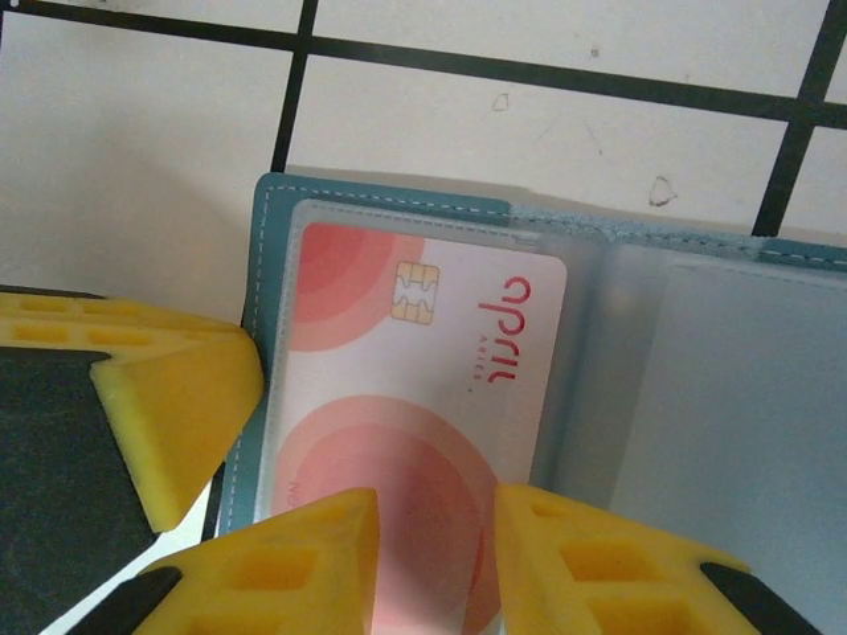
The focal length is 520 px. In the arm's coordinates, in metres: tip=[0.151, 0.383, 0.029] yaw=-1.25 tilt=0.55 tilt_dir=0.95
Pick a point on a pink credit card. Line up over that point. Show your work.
Pink credit card: at (421, 338)
Where the gripper would land: (450, 497)
Offset right in the image ≈ -0.004 m
Offset up in the image ≈ 0.031 m
Image right, in the arm's axes = (cos(yaw), sin(yaw)) = (cos(-1.25), sin(-1.25)) = (0.315, -0.949)
Image up, in the arm's axes = (-sin(yaw), cos(yaw)) = (0.949, 0.315)
Move = offset right × image right + offset up × image up = -0.004 × (0.315, -0.949) + 0.031 × (0.949, 0.315) = (0.028, 0.014) m
Target = tip + move = (0.151, 0.383) + (0.028, 0.014) = (0.179, 0.397) m
Distance to move = √(0.028² + 0.014²) = 0.031 m
Lined up to begin with (within 0.02 m)? 0.031 ≥ 0.02, so no
